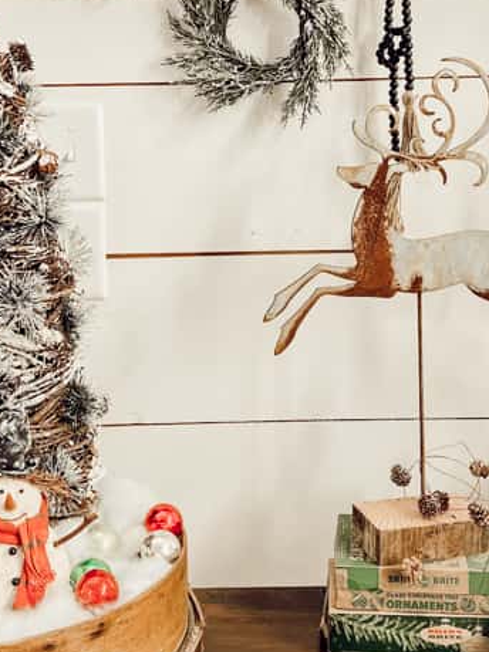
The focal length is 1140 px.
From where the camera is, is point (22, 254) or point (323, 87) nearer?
point (22, 254)

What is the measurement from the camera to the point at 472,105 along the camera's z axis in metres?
1.45

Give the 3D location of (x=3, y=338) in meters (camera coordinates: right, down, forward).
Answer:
(-0.23, 0.01, 1.12)

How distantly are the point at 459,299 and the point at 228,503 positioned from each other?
1.36ft

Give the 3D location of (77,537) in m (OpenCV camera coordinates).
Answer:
(-0.17, 0.21, 1.18)

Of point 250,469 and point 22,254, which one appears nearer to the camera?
point 22,254

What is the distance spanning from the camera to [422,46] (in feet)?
4.73

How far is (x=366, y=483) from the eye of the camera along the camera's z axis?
156 cm

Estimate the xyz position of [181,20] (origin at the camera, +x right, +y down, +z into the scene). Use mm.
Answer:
(-81, -389, 1425)

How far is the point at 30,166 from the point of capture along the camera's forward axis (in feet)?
3.62

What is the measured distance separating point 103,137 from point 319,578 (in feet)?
2.17

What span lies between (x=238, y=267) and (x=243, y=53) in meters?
0.28

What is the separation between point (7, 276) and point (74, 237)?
9 centimetres

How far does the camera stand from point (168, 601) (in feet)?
3.83

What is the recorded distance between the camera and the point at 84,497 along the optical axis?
118cm

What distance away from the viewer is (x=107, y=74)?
57.6 inches

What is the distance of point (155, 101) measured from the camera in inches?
57.8

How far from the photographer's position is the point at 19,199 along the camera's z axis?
1103 mm

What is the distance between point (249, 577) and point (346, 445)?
22cm

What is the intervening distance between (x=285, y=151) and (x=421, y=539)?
517 millimetres
